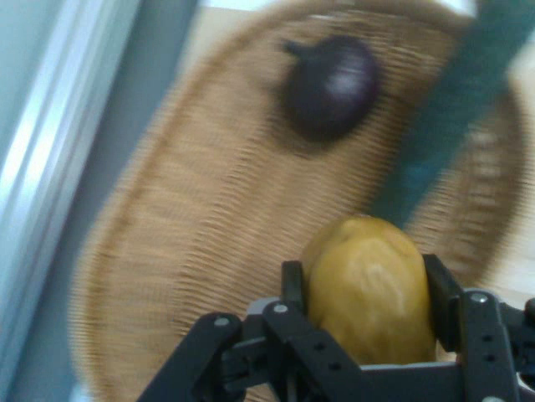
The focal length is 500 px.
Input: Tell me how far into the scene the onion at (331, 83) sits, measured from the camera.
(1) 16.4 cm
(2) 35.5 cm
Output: (2)
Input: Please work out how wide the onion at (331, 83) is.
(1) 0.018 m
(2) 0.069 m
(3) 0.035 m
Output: (2)
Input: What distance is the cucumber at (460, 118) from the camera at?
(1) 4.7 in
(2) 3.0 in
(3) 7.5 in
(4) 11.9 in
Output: (4)
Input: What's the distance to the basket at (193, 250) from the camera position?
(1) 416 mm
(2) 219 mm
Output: (1)
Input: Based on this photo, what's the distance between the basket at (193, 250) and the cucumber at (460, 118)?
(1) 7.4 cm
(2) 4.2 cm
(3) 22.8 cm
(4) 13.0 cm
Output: (3)
